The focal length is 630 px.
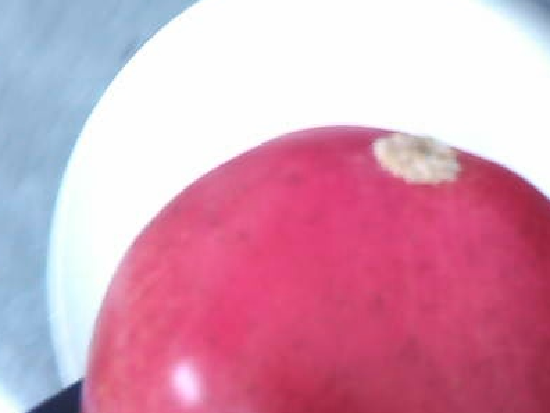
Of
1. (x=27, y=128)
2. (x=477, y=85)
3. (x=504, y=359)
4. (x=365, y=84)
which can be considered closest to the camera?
(x=504, y=359)

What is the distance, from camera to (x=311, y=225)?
74 millimetres

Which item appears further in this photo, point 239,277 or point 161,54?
point 161,54

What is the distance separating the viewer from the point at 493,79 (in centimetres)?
17.8

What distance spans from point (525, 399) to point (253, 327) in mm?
31

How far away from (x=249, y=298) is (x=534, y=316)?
0.107 ft

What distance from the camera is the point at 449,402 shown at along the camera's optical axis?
6.4cm

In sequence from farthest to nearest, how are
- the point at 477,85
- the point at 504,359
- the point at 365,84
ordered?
the point at 365,84
the point at 477,85
the point at 504,359

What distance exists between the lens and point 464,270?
7.0 cm

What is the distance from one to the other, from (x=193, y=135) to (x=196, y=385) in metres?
0.164

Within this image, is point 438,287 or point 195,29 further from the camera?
point 195,29

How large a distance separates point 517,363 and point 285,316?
0.026 meters

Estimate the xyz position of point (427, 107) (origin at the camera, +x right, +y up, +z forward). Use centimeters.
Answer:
(4.8, 3.1, 19.3)

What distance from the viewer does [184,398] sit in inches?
2.72

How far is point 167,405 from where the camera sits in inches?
2.75

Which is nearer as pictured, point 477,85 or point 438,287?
point 438,287

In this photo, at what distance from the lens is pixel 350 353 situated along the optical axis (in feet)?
0.217

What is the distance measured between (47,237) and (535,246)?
0.226 metres

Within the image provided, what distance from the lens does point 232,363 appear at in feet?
0.223

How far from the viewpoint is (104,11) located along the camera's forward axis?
25.4cm

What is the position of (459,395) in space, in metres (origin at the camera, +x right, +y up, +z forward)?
(0.019, -0.020, 0.064)

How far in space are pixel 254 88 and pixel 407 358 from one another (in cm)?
16.4

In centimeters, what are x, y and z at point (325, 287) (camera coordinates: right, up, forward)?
(0.6, -0.9, 7.0)
